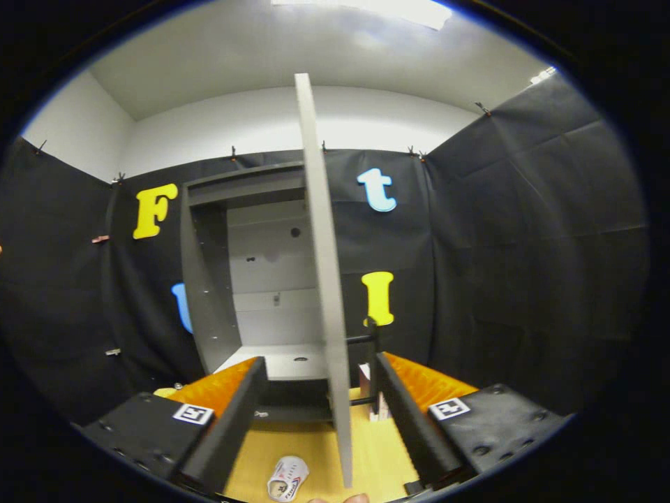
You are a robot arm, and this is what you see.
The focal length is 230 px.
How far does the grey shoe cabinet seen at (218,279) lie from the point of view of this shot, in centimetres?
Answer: Somewhere near 66.6 centimetres.
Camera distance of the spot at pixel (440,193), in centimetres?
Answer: Roughly 111.1 centimetres.
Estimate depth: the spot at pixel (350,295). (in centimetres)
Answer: Estimated at 104.4 centimetres.
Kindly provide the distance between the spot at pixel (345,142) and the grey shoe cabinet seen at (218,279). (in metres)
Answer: Around 1.075 metres, point to point.
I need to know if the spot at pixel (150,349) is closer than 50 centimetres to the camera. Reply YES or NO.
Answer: NO
